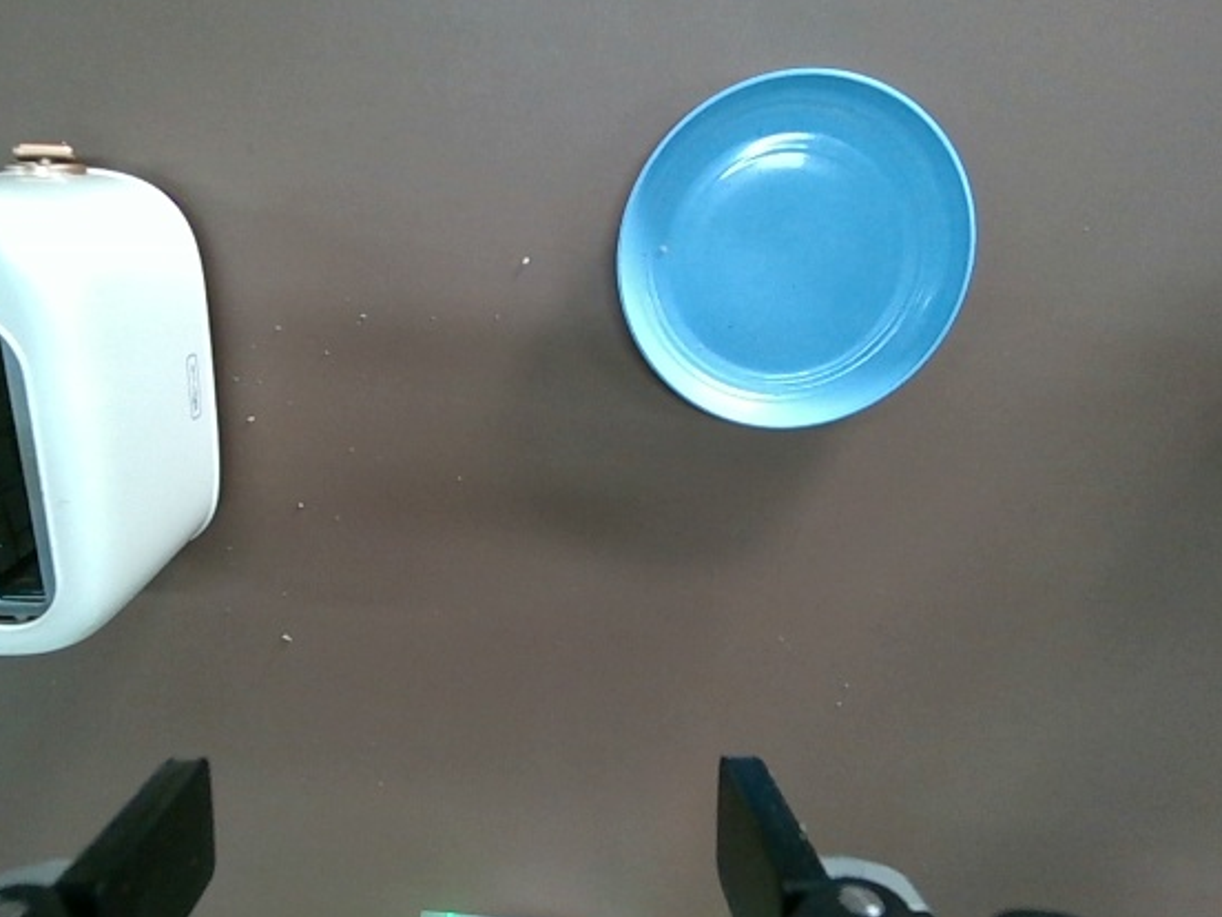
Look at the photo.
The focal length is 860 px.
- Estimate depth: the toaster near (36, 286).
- Approximately 0.358 m.
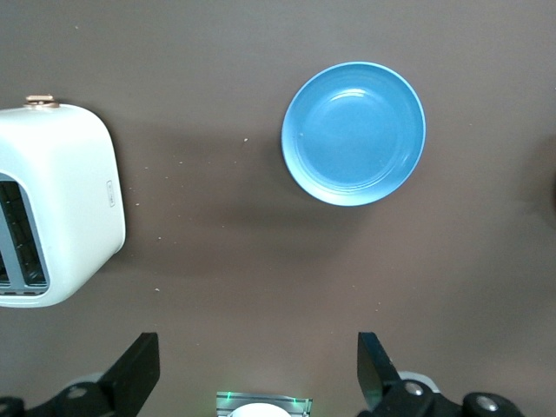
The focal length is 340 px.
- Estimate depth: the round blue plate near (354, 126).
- Approximately 0.476 m.
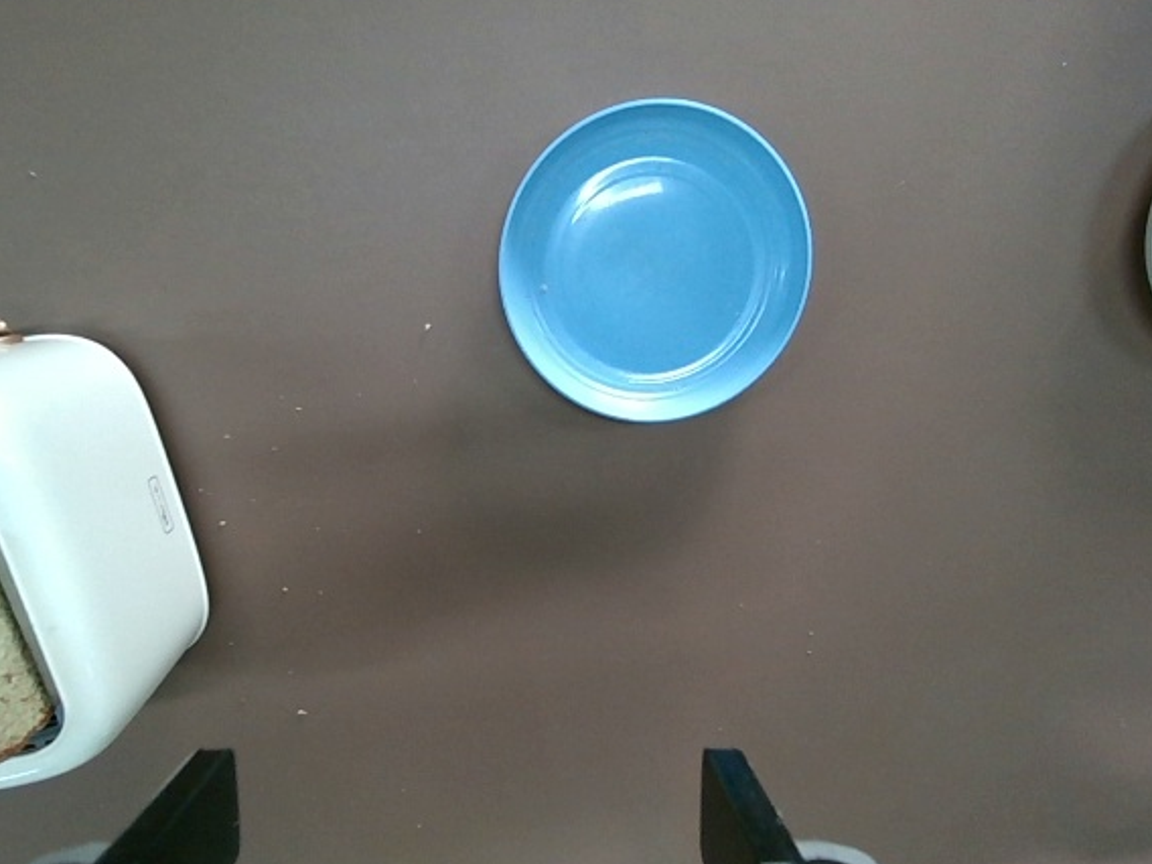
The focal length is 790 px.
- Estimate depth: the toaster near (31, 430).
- Approximately 0.389 m.
